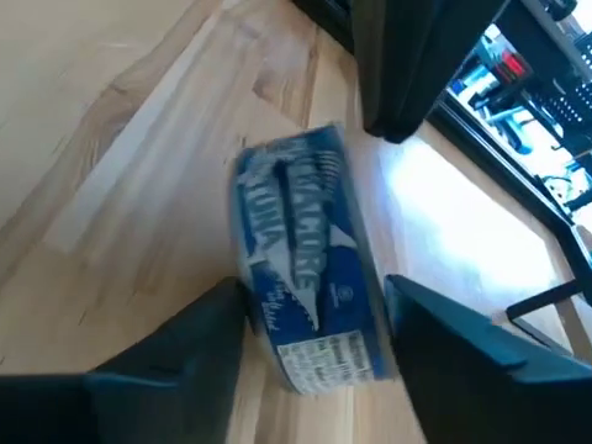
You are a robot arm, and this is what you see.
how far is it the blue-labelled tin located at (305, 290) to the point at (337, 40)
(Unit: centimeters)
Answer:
36.1 centimetres
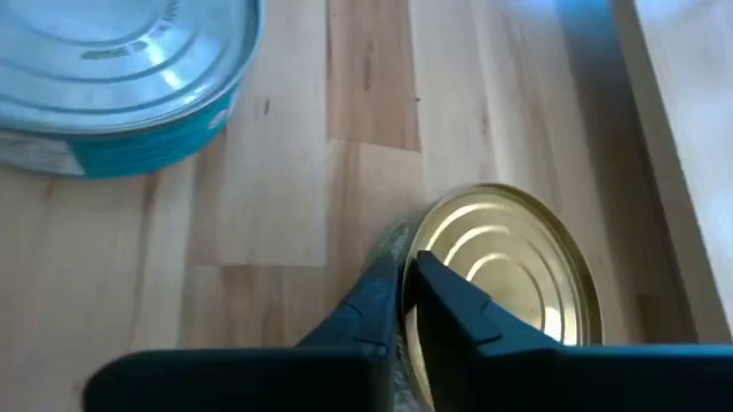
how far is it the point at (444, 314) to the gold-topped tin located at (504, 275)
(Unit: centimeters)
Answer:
6.5 centimetres
